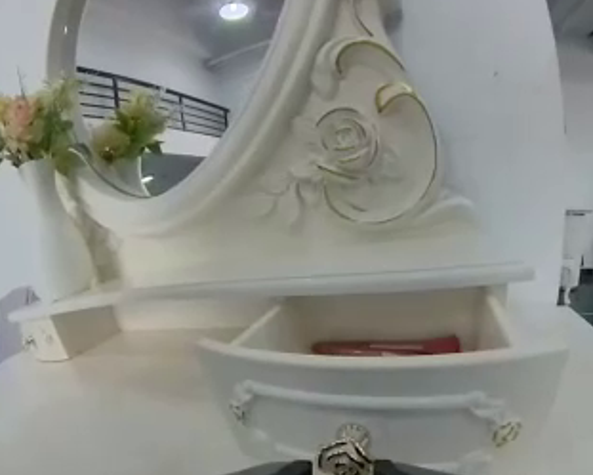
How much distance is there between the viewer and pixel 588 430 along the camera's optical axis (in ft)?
0.299

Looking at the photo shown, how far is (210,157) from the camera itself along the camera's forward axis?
0.323m

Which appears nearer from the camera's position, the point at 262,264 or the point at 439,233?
the point at 439,233

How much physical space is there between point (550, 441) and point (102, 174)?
2.022 feet

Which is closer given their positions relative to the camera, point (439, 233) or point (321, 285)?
point (321, 285)

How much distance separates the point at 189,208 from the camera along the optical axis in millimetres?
344

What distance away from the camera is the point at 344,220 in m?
0.290

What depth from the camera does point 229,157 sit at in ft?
1.028

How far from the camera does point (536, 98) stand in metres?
0.238

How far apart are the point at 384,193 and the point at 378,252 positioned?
59 mm

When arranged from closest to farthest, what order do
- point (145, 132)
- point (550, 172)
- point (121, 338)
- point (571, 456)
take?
1. point (571, 456)
2. point (550, 172)
3. point (121, 338)
4. point (145, 132)

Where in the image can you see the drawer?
(380, 382)

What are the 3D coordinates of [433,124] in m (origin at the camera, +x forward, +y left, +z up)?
(0.242, -0.117, 0.106)

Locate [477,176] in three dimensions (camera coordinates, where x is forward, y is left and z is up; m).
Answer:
(0.270, -0.182, 0.072)

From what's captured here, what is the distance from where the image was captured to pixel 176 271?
0.388 m

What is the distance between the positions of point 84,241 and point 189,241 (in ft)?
0.630

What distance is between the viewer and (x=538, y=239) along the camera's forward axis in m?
0.253

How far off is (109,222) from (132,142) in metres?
0.165
